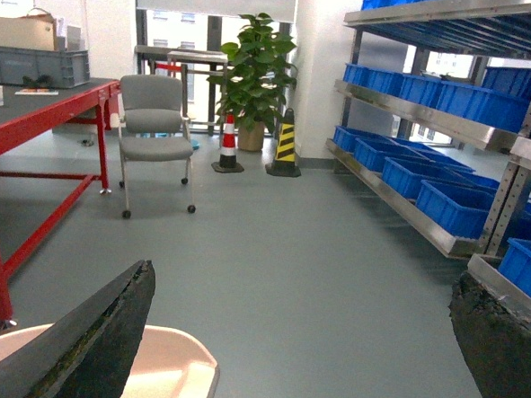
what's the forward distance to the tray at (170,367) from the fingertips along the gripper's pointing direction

81 millimeters.

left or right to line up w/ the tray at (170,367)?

Left.

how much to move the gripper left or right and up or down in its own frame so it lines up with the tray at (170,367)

75 millimeters to the left, then 167 millimeters down.

